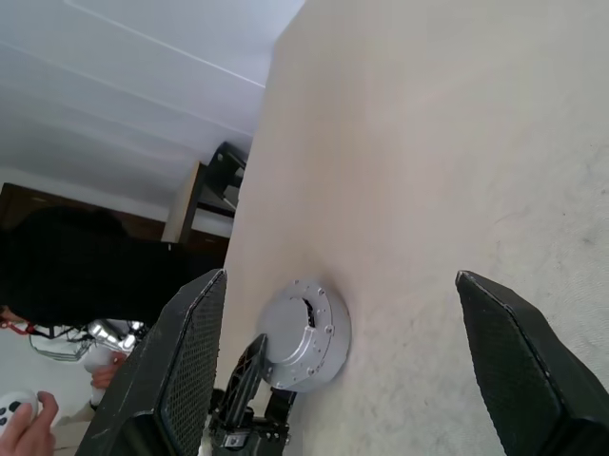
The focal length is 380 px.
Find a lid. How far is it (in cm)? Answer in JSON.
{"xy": [297, 327], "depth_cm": 30.0}
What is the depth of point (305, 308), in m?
0.306
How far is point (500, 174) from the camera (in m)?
0.214
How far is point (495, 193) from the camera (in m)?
0.214
